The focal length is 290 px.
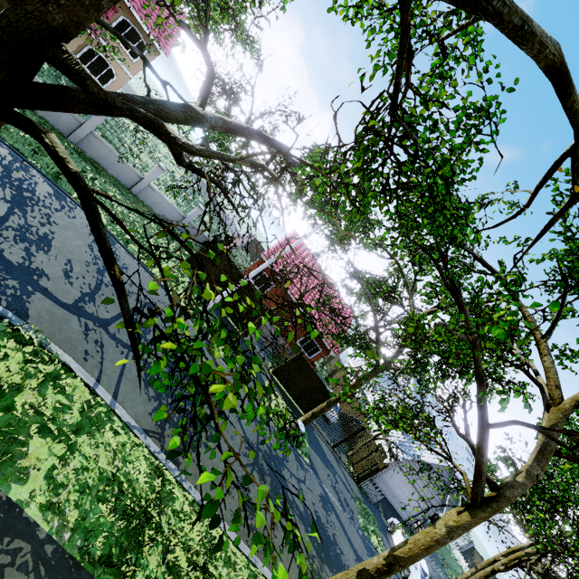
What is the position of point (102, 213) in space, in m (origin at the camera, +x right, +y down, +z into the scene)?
(-8.60, -3.52, 13.33)

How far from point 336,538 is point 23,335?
1531cm

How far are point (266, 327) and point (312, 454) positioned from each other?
9139 mm

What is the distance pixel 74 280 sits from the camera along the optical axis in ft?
30.1

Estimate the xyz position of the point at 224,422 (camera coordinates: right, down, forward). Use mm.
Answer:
(-701, 1447, 3139)

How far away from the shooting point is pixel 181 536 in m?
7.02

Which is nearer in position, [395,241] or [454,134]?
[454,134]

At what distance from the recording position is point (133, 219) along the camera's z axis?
1554 cm

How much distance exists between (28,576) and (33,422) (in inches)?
97.5

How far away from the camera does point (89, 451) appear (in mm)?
6332

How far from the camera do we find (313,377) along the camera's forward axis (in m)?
19.5

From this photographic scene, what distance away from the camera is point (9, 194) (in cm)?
898

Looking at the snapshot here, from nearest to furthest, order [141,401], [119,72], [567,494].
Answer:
[141,401]
[567,494]
[119,72]

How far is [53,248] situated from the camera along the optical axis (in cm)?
920

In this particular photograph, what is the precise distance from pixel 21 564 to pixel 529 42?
32.8 ft

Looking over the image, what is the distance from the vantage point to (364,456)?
74.5 feet

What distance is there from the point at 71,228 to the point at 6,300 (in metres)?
4.70

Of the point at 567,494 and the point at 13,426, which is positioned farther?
the point at 567,494

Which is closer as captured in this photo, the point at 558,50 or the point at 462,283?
the point at 558,50

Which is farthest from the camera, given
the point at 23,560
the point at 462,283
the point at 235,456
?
the point at 462,283

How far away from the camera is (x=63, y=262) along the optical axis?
9203mm

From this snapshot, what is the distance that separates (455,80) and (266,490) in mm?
7614

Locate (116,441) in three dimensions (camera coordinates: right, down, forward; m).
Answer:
(-4.23, 3.72, 7.07)
